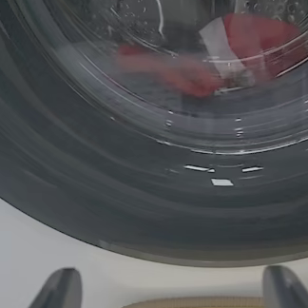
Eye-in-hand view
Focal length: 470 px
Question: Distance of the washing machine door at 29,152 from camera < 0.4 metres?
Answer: Yes.

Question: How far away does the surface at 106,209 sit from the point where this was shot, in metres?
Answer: Around 0.329 metres.

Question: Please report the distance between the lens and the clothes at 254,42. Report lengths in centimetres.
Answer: Around 38.6 centimetres.

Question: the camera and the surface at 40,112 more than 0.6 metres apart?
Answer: No.

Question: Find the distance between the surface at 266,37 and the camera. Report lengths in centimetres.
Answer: Around 38.3 centimetres.

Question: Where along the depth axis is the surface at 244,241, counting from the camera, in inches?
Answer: Around 13.3 inches.

